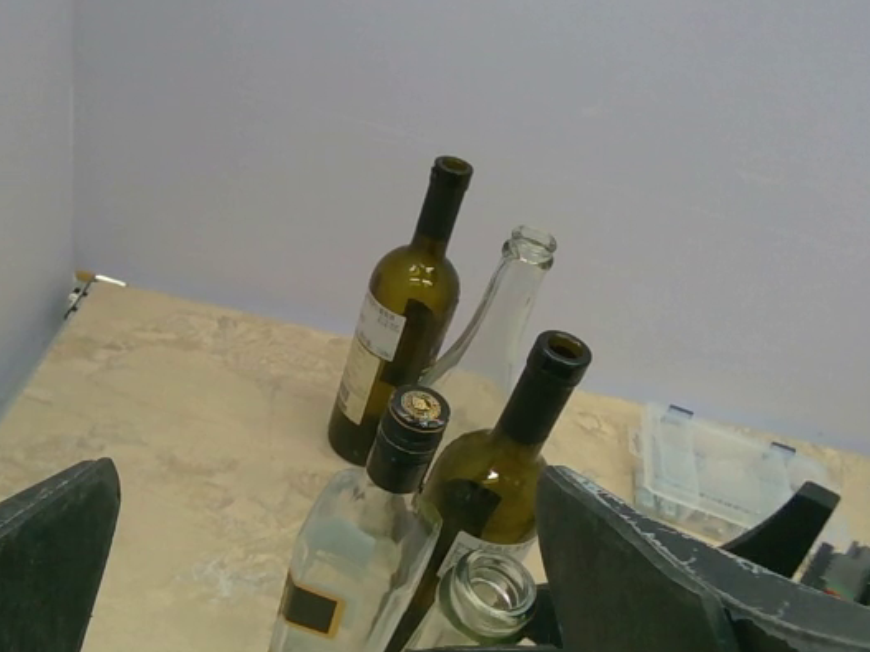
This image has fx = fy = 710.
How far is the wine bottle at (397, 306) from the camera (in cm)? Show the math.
Real span ≈ 6.9 cm
Edges: (367, 295), (447, 326)
Span in pixels = √((447 − 367)² + (326 − 295)²) = 86 px
Distance from the camera = focal length × real span / span in pixels = 710 × 6.9 / 86 = 57.0 cm
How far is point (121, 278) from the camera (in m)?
0.812
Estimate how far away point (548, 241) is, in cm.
44.0
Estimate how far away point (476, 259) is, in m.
0.764
